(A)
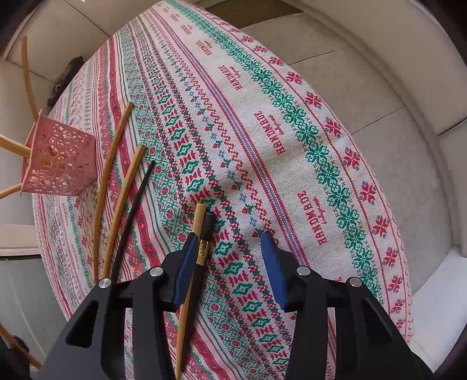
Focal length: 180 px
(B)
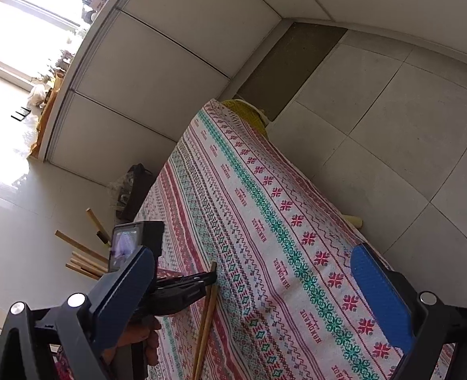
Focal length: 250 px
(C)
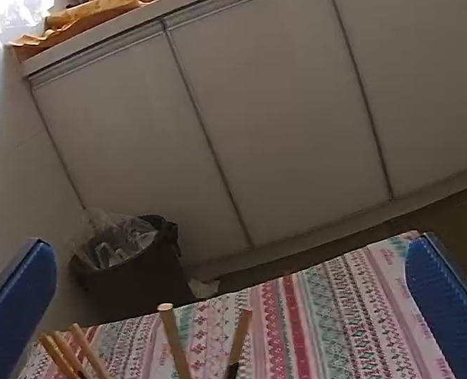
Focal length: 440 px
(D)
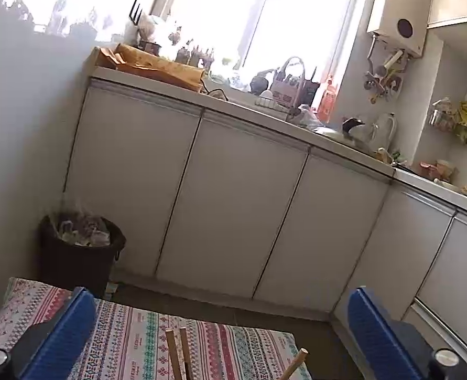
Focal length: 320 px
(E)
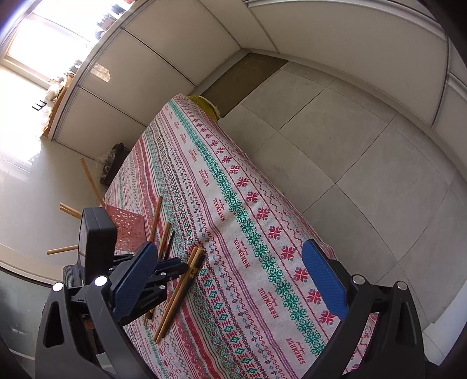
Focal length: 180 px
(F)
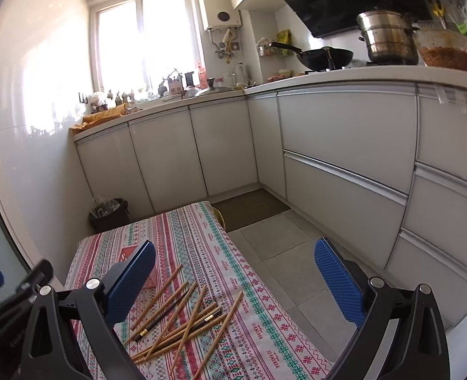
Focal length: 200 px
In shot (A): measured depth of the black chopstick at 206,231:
13.0 cm.
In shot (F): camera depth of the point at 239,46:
154.8 cm.
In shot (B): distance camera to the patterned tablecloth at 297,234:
26.4 cm.
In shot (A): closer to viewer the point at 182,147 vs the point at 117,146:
The point at 182,147.
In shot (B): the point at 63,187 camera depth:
96.2 cm.
